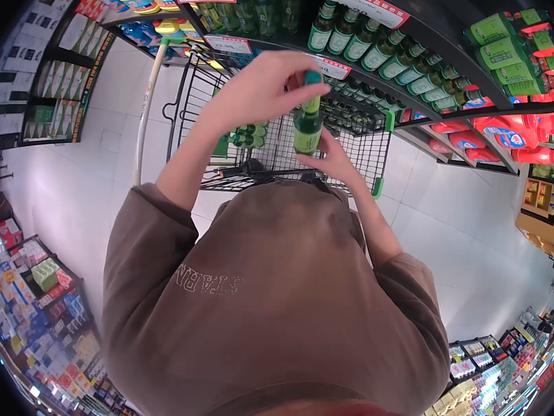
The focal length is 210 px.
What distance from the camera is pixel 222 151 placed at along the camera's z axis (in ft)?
2.792

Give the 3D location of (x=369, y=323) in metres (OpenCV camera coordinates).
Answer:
(0.110, 0.140, 0.213)

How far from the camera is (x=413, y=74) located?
1.243 ft

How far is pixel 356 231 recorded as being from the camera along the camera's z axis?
1.432ft

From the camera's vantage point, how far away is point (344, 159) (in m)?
0.410

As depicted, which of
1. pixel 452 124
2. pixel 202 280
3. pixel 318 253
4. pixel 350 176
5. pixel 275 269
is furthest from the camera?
pixel 452 124

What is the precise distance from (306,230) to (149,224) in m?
0.247

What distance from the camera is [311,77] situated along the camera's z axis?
21.8cm

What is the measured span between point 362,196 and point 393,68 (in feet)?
1.130

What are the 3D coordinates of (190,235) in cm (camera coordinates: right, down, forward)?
(-13.3, 4.2, 30.9)

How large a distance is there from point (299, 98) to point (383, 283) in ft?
1.044

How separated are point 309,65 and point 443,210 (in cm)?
170.9

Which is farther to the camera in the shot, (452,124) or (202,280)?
(452,124)

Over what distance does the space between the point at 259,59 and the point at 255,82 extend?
0.033 metres

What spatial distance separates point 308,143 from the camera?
14.54 inches

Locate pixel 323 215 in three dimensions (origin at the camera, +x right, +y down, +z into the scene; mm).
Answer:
(92, 15, 416)

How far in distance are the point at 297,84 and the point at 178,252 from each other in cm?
26.7

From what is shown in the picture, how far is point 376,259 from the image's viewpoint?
392 mm

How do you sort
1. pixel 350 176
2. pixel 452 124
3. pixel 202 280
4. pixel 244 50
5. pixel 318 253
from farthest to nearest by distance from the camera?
pixel 452 124 → pixel 244 50 → pixel 350 176 → pixel 318 253 → pixel 202 280

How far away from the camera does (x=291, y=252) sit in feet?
0.981

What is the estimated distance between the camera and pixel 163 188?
278 millimetres

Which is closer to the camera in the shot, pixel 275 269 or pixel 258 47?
pixel 275 269
